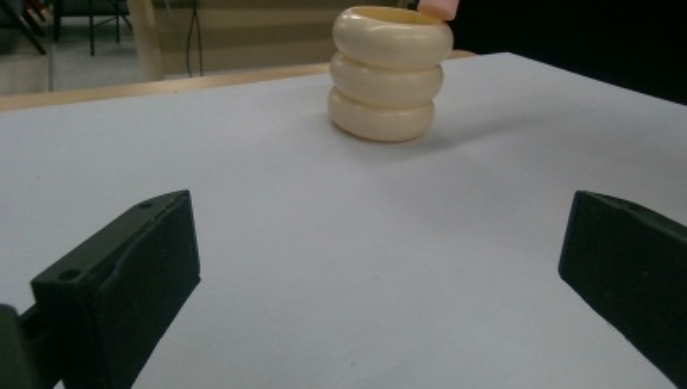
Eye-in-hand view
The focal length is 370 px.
Question: Please compare pixel (x=667, y=165) and pixel (x=175, y=349) and say which is nearer to the camera.
Answer: Pixel (x=175, y=349).

Question: How far is pixel (x=175, y=349) away from pixel (x=667, y=165)?
Answer: 44.6 cm.

Question: What's the distance to pixel (x=640, y=355) from the camera position?
Answer: 17.9 cm.

